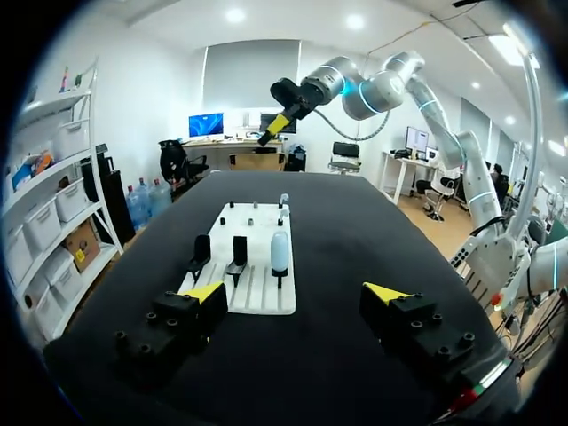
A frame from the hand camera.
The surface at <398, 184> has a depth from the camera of 2.220 meters.
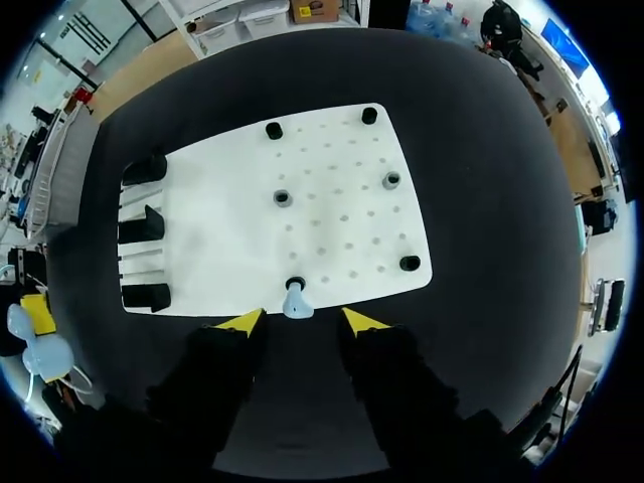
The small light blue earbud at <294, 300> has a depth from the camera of 0.115 meters.
